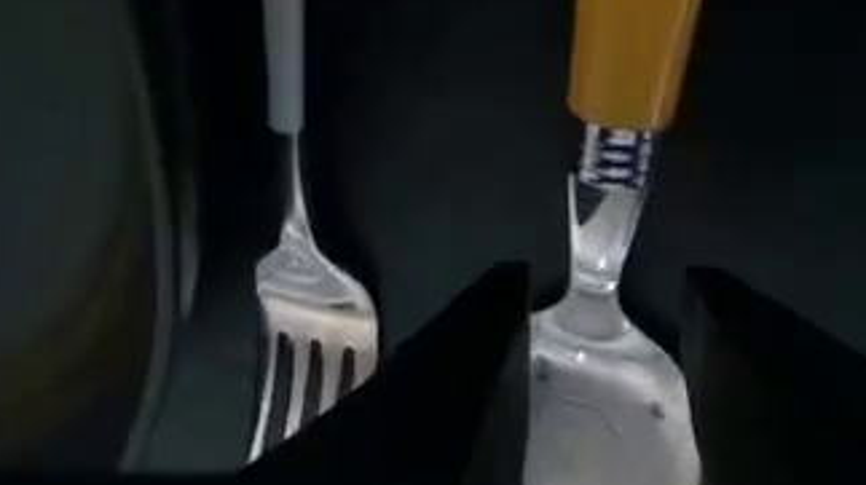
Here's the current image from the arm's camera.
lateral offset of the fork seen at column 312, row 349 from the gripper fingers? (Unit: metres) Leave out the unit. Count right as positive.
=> -0.047
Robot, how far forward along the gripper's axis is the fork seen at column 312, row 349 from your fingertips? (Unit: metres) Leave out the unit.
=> 0.025
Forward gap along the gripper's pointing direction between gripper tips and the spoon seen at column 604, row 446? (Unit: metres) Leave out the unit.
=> 0.013
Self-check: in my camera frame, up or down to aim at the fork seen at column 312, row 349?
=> down
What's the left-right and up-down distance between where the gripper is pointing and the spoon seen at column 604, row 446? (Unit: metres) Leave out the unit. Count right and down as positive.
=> [-0.001, +0.031]
